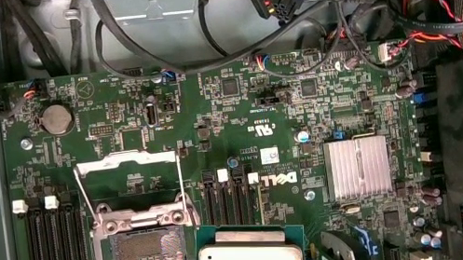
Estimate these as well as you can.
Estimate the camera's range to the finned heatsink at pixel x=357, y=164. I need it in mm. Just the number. 266
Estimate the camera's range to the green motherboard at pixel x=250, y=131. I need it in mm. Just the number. 270
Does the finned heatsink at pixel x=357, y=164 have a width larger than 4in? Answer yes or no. no
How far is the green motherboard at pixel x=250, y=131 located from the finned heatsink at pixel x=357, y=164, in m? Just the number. 0.081
